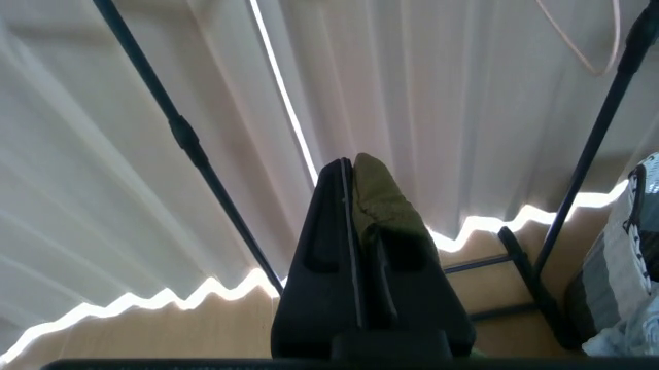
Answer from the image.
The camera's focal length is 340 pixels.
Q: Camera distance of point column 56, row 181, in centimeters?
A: 82.1cm
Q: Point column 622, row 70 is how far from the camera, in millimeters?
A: 535mm
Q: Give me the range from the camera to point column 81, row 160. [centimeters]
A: 80.9cm
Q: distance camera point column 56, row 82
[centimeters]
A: 61.6cm
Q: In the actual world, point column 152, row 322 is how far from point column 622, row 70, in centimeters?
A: 148.6cm
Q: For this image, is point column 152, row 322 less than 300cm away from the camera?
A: yes
